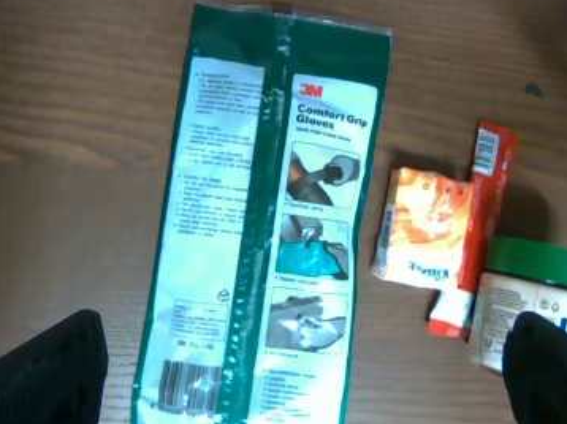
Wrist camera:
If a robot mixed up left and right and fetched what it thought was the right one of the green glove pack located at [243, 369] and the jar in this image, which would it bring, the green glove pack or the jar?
the green glove pack
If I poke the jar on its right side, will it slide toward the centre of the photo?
yes
